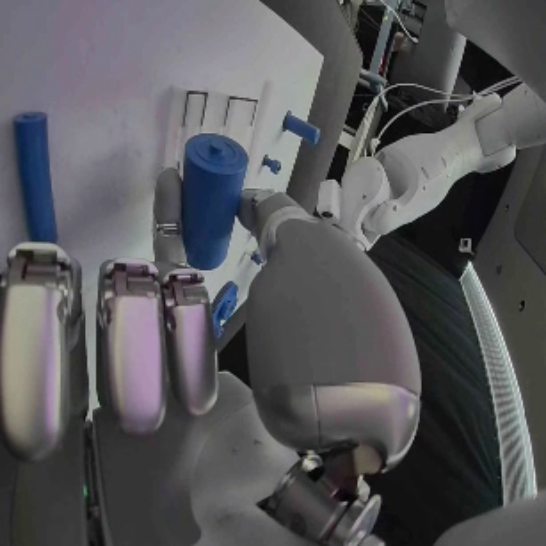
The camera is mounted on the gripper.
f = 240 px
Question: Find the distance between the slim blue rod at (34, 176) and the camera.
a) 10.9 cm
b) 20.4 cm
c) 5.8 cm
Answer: c)

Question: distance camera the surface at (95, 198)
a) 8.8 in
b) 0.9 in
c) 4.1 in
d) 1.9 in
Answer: c)

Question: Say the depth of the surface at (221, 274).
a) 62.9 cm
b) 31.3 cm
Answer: b)

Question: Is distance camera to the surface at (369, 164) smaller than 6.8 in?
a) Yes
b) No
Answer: b)

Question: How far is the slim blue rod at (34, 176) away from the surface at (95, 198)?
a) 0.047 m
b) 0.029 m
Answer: a)

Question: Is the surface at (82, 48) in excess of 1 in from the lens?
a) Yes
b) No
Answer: a)

